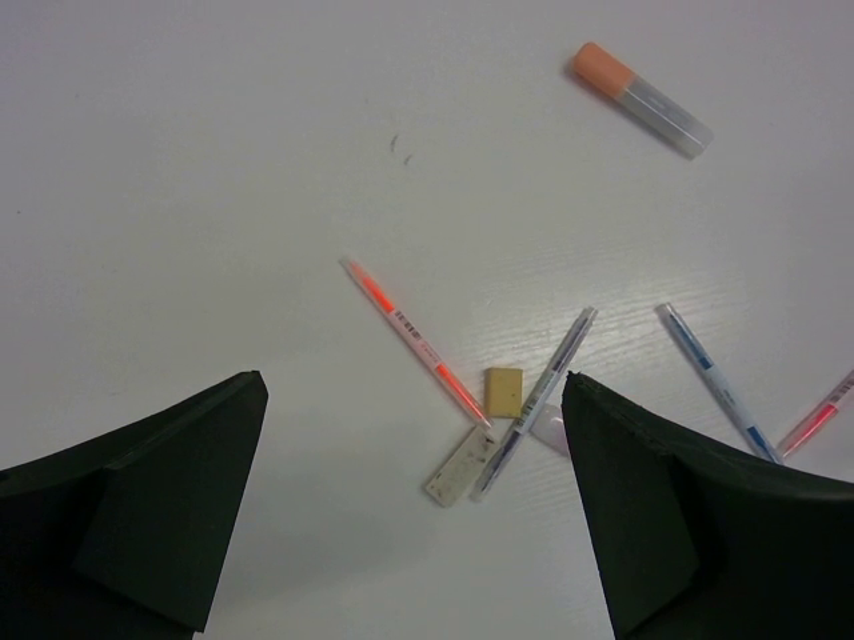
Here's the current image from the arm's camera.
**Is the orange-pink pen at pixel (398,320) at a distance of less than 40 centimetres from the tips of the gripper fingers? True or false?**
True

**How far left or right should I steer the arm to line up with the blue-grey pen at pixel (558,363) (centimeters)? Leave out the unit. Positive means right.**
+9.5

